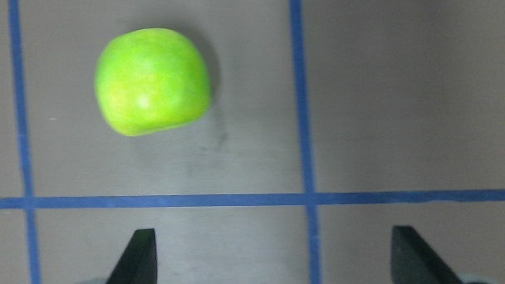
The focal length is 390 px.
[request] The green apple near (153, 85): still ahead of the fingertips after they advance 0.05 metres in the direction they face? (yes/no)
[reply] Yes.
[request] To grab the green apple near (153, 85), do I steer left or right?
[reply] Left.
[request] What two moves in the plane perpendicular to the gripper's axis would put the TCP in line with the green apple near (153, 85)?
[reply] Left: 0.071 metres, up: 0.055 metres.
